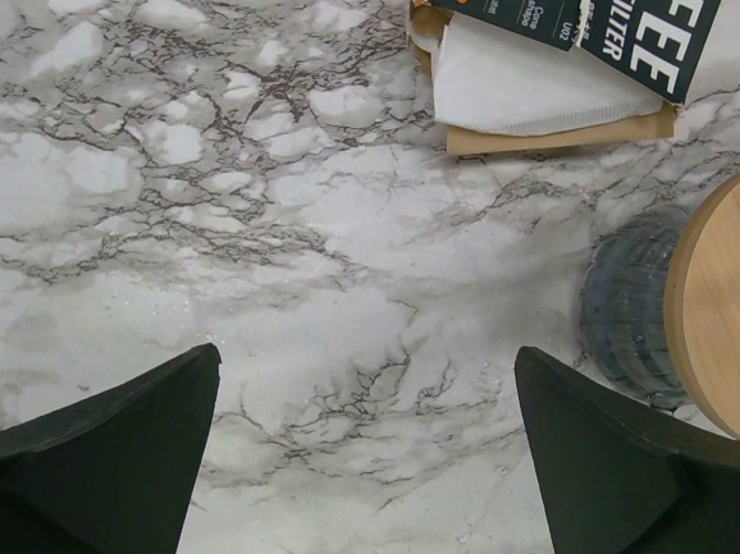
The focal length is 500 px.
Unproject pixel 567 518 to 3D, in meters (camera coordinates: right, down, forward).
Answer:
(0.043, 0.052, 0.104)

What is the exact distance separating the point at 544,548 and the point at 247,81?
0.314 meters

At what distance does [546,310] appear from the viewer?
283 millimetres

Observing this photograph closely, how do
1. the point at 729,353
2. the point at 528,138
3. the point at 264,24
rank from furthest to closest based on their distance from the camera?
the point at 264,24
the point at 528,138
the point at 729,353

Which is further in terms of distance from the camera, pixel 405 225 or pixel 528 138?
pixel 405 225

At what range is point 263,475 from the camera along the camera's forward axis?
0.276m

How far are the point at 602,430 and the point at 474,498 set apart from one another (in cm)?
21.9

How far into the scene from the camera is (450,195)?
280mm

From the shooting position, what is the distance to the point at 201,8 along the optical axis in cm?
27.3

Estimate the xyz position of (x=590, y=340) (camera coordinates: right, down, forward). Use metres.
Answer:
(0.121, 0.035, 0.268)

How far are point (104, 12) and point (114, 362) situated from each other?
0.606 ft

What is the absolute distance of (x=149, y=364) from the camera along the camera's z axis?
0.272 meters

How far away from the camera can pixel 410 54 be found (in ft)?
0.913

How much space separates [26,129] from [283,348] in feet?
0.576

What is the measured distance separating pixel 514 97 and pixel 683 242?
4.19 inches

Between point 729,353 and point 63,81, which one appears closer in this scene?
point 729,353

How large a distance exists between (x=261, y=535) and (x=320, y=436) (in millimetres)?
64

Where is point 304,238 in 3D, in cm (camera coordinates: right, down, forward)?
(-3.6, -2.1, 27.6)

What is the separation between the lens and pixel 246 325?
0.902 feet

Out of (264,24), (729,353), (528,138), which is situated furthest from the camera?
(264,24)

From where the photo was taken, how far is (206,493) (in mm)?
274

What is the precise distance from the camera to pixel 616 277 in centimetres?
25.0
